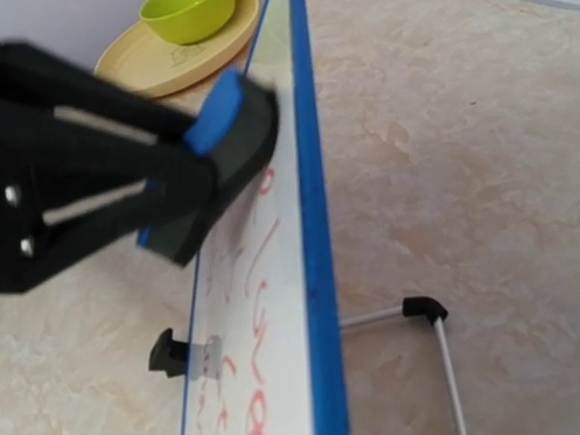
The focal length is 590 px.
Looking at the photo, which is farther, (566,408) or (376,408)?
(376,408)

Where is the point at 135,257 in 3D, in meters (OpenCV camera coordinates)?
(-0.116, 0.030, 0.443)

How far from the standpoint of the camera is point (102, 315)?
16.24 inches

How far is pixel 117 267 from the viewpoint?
442 mm

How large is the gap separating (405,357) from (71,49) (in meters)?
0.628

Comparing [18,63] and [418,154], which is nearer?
[18,63]

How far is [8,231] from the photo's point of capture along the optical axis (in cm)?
17.5

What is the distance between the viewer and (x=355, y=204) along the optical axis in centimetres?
39.9

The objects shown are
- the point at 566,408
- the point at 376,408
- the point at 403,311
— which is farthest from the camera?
the point at 403,311

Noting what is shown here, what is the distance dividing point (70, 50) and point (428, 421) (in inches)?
26.13

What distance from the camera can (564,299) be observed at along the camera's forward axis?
0.296 m

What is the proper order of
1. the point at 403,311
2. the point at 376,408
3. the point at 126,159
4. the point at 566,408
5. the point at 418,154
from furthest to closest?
the point at 418,154, the point at 403,311, the point at 376,408, the point at 566,408, the point at 126,159

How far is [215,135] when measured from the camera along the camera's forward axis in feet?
0.607

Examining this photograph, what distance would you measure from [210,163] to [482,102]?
0.297m

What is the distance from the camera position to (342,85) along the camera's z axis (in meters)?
0.502

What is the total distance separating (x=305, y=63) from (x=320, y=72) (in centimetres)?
36.1

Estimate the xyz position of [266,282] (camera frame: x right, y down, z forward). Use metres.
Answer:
(-0.006, 0.017, 0.155)

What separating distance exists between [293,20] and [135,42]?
0.548 meters

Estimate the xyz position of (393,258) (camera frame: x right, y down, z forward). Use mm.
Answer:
(63, 25, 357)

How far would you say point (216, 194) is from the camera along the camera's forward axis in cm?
19.6

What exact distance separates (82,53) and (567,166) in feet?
2.064

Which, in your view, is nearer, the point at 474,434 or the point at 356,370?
the point at 474,434

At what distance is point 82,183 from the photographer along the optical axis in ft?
0.711
